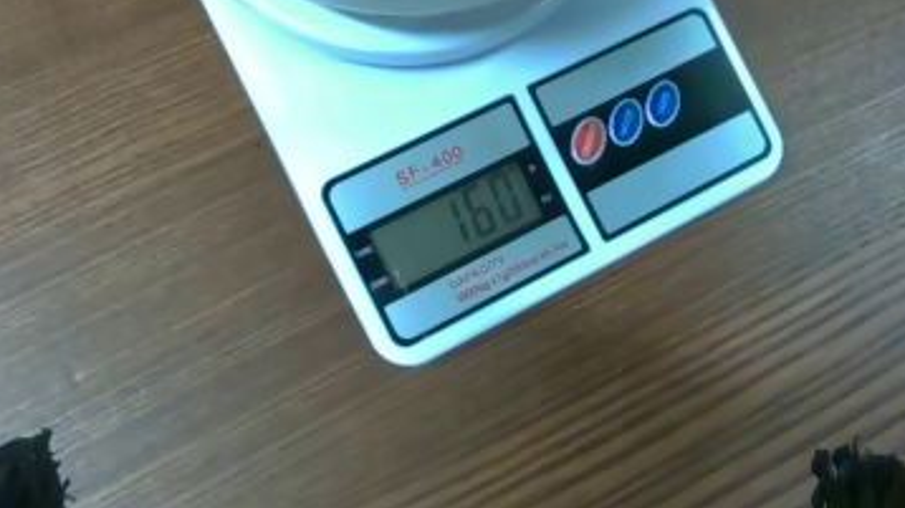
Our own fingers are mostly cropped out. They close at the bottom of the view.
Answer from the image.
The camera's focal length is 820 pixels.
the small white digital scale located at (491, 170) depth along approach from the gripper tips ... 6.4 inches
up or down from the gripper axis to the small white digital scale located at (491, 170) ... down
